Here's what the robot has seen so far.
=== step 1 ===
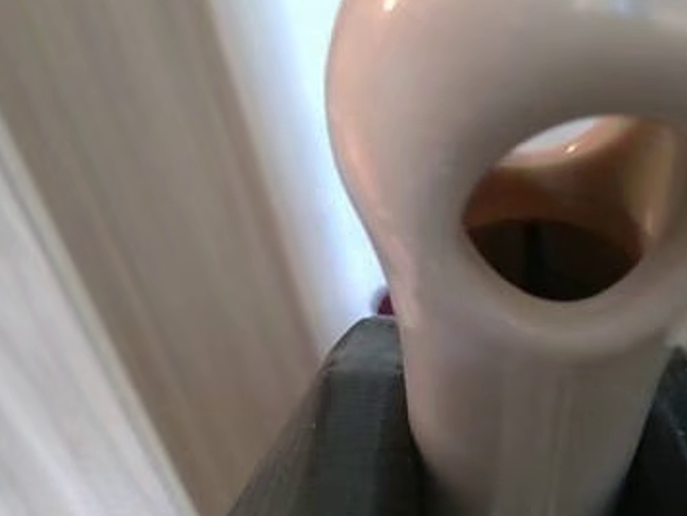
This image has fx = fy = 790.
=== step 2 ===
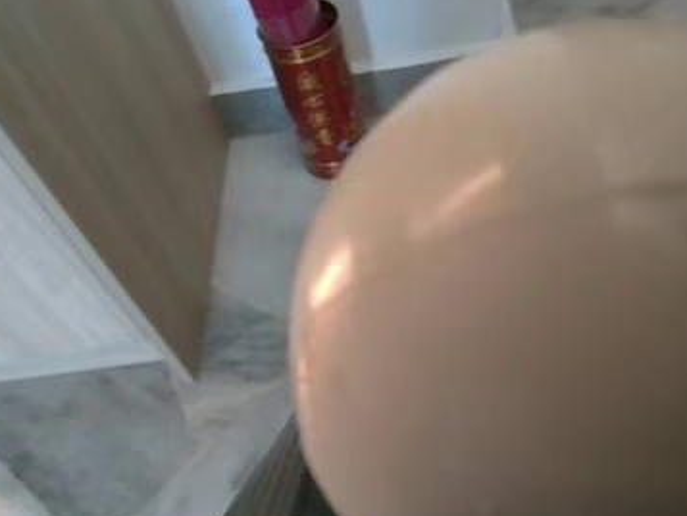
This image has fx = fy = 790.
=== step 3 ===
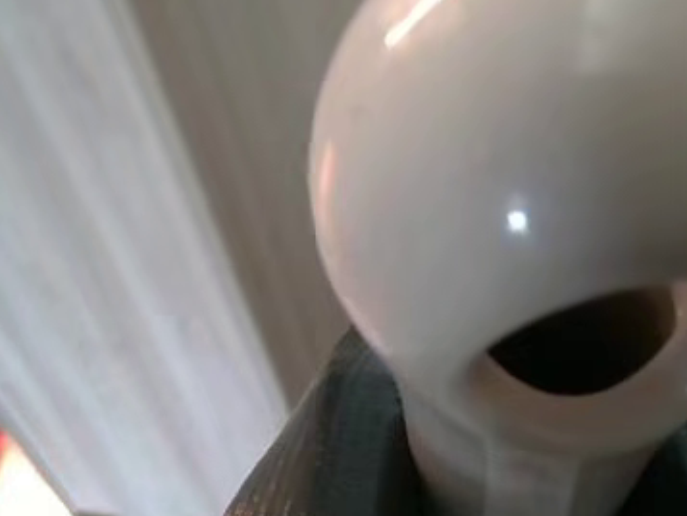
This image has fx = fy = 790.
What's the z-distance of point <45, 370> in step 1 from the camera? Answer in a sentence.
The photo places point <45, 370> in step 1 at a depth of 647 mm.
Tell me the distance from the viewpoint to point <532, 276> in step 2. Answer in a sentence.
The camera sees point <532, 276> in step 2 at a depth of 61 mm.
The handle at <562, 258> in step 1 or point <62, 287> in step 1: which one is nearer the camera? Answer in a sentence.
In the comparison between the handle at <562, 258> in step 1 and point <62, 287> in step 1, the closer to the camera is the handle at <562, 258> in step 1.
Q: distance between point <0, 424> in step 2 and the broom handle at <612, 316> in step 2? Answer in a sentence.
The segment joining point <0, 424> in step 2 and the broom handle at <612, 316> in step 2 has a length of 995 mm.
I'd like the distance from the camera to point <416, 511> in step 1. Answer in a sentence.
Along the camera's viewing axis, point <416, 511> in step 1 is 64 mm out.
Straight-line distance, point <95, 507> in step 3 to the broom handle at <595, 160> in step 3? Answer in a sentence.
The segment joining point <95, 507> in step 3 and the broom handle at <595, 160> in step 3 has a length of 1053 mm.
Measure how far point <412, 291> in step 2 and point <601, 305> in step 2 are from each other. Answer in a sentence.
The straight-line distance between point <412, 291> in step 2 and point <601, 305> in step 2 is 16 mm.
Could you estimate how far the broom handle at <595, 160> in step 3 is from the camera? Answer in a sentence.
The broom handle at <595, 160> in step 3 is at a depth of 53 mm.
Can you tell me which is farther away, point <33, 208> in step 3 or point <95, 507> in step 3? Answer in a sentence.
Ranking point <33, 208> in step 3 and point <95, 507> in step 3 by depth, the farther comes out as point <95, 507> in step 3.
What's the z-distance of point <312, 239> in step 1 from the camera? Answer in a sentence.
Point <312, 239> in step 1 lies at roughly 1050 mm from the camera.
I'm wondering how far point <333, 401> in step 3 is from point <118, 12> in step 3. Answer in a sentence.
The distance of point <118, 12> in step 3 from point <333, 401> in step 3 is about 540 mm.
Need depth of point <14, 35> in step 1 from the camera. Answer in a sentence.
Point <14, 35> in step 1 lies at roughly 553 mm from the camera.
